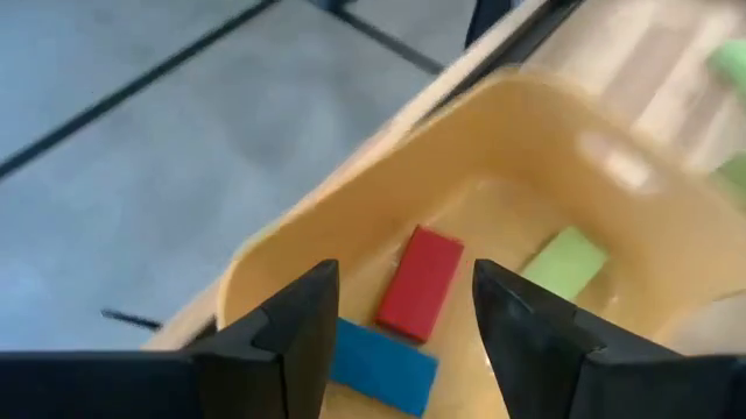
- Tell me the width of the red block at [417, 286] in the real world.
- Probably around 2.9 cm.
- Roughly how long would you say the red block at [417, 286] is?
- Looks like 5.8 cm.
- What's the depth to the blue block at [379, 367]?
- The camera is 18.7 cm from the blue block at [379, 367].
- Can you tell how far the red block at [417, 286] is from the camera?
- 20.1 cm from the camera.
